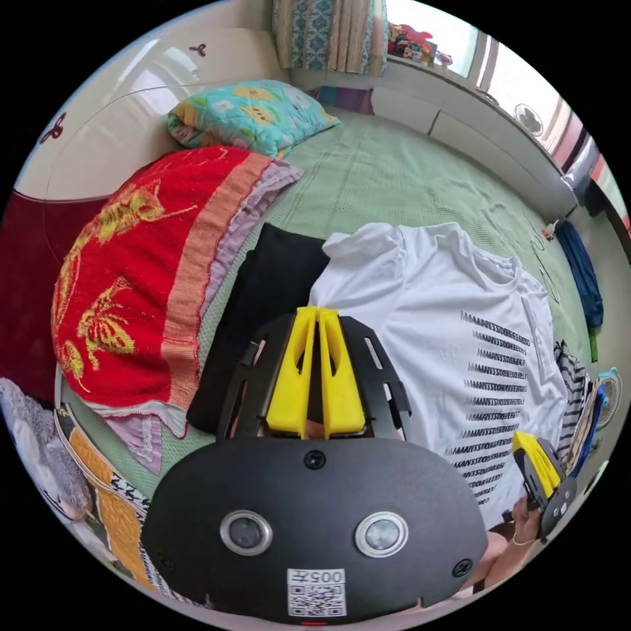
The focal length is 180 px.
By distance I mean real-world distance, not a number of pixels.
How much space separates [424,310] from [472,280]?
14.7cm

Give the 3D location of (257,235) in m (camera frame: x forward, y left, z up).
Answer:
(0.298, 0.106, 0.149)

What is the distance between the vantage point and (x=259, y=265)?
24.5cm

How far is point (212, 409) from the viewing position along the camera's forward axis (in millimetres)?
194

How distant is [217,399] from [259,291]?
0.150 meters

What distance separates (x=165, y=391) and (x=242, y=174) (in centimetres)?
38.0

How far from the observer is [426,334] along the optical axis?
23.7 centimetres

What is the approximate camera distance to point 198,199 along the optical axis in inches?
8.39

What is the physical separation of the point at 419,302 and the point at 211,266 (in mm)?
320

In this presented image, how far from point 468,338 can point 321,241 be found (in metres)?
0.286

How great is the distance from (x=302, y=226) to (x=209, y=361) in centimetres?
26.6

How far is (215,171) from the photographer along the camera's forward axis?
0.743 feet

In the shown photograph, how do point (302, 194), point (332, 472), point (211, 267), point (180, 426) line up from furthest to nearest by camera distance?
point (302, 194) → point (211, 267) → point (180, 426) → point (332, 472)

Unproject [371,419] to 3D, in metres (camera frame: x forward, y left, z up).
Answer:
(0.064, -0.021, -0.038)

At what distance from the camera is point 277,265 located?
252mm

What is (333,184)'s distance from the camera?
0.355m

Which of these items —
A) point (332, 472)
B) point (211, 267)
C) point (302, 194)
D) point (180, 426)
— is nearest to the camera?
point (332, 472)

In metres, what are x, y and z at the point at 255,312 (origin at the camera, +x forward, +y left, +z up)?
(0.225, 0.079, 0.009)

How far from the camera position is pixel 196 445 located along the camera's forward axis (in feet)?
0.615

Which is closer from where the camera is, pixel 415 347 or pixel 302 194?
pixel 415 347

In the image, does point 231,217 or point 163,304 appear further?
point 231,217

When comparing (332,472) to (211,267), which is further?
(211,267)

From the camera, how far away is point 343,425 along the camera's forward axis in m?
0.062
